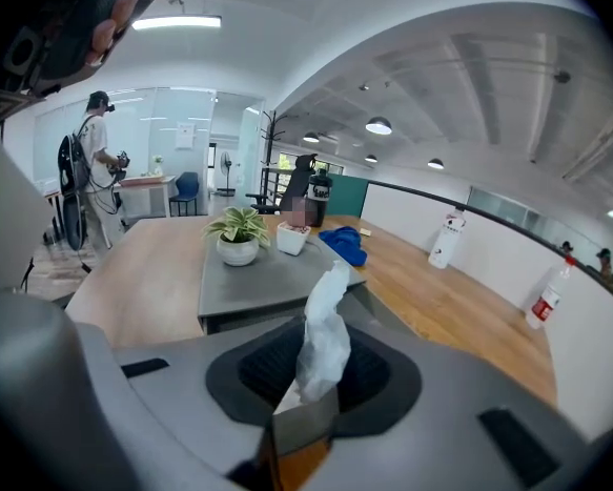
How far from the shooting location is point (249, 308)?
0.17 m

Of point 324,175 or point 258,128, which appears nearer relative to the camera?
point 324,175

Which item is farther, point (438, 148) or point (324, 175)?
point (438, 148)

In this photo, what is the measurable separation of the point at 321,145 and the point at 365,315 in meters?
6.64

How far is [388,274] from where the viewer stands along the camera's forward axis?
360mm

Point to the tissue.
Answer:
(324,335)

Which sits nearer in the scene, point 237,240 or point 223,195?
point 237,240

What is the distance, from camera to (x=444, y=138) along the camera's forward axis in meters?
3.58

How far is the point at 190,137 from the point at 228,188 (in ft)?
9.87

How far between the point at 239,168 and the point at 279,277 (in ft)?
13.05

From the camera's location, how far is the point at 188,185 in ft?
7.45

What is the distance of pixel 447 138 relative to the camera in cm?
350.2

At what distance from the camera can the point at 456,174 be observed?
152.22 inches

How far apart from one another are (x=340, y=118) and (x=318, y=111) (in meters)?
0.82

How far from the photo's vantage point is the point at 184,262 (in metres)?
0.29

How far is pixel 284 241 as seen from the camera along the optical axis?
0.908ft

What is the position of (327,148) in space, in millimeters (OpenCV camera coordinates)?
(779, -3727, 5492)

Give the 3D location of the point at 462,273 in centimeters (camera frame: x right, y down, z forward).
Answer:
(55.4, 10.6, 41.9)
